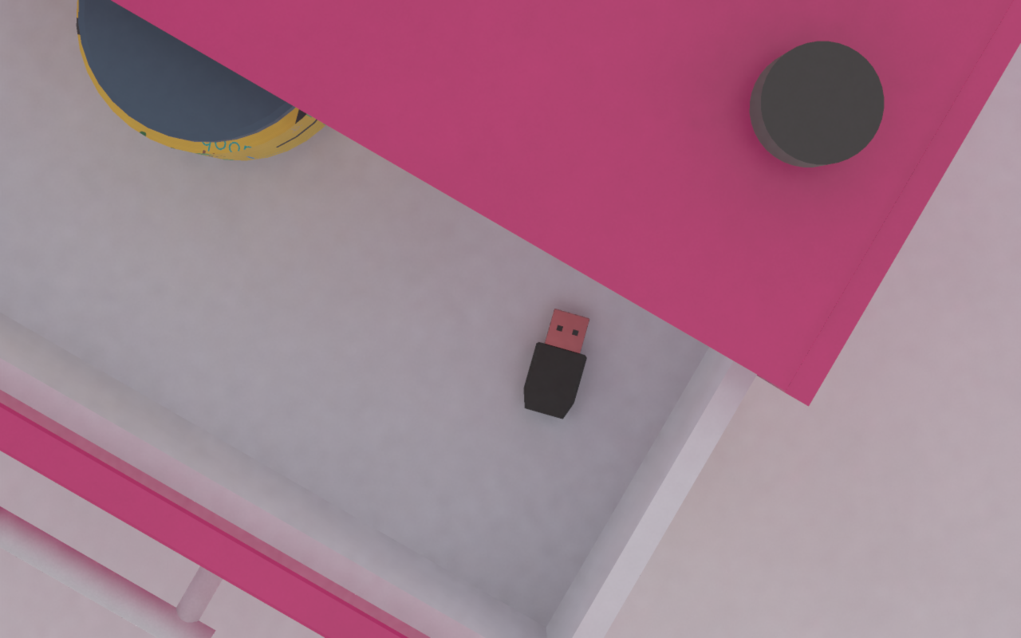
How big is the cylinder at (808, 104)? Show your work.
Physical size: about 3.7 cm
Endpoints: (750, 104), (883, 104)
Apparent size = 883 - 750 = 133 px
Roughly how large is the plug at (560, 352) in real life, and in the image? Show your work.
Physical size: about 3.4 cm
Endpoints: (543, 413), (572, 314)
Apparent size = sqrt((572 - 543)^2 + (413 - 314)^2) = 103 px
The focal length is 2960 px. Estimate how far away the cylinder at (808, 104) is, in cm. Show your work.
Depth = focal length * physical size / apparent size = 2960 * 3.7 / 133 = 82.3 cm
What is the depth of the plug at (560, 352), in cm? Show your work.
Depth = focal length * physical size / apparent size = 2960 * 3.4 / 103 = 97.7 cm
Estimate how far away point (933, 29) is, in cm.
82.8
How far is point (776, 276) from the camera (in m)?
0.830
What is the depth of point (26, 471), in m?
1.404
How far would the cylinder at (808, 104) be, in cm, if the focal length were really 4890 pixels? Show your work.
Depth = focal length * physical size / apparent size = 4890 * 3.7 / 133 = 136.0 cm
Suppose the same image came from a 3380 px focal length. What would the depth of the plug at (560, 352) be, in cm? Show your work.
Depth = focal length * physical size / apparent size = 3380 * 3.4 / 103 = 111.6 cm
